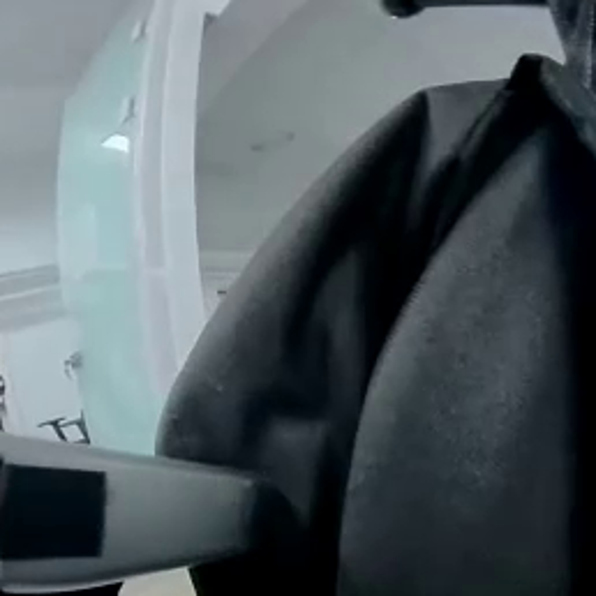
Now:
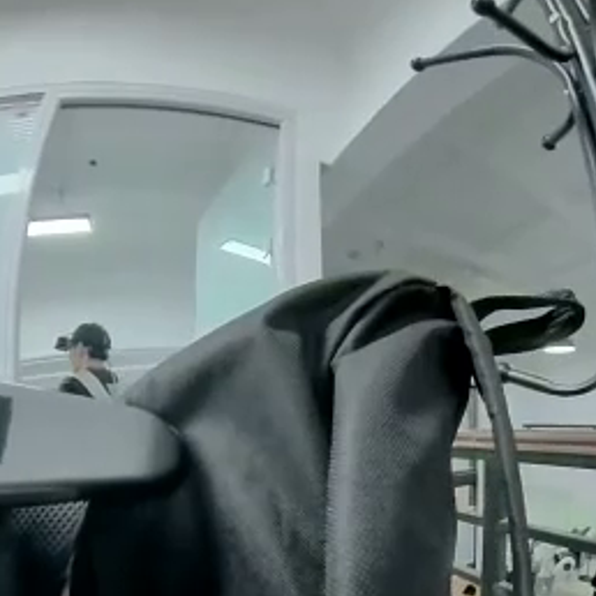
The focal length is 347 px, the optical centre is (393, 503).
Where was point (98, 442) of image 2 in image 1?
moved
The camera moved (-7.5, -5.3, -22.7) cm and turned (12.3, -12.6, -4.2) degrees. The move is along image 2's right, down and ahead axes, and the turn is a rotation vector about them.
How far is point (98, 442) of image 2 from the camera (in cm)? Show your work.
Same point in image 1: it moved, so can't triangulate
Depth ≈ 8.1 cm
